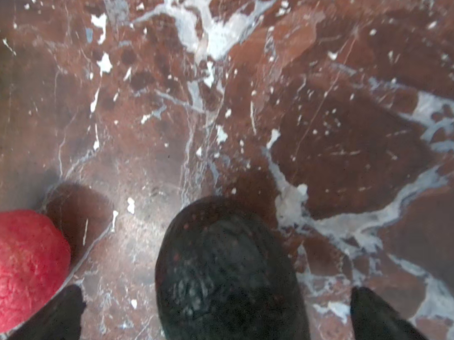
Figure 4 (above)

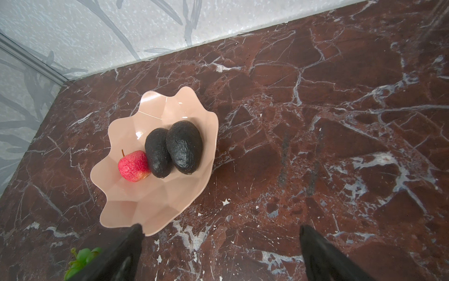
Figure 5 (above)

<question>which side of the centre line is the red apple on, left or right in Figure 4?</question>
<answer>left</answer>
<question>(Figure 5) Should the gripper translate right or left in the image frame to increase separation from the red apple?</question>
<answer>right</answer>
